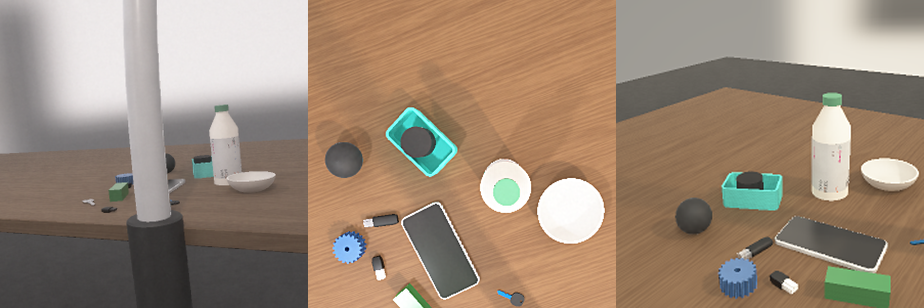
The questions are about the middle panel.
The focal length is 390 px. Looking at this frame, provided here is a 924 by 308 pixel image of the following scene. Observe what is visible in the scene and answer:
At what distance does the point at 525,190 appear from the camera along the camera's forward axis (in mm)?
456

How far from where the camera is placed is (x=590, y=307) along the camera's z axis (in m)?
0.583

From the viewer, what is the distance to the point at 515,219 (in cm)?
59.1

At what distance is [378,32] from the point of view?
1.980 ft

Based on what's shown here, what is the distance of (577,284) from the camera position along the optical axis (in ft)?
1.916
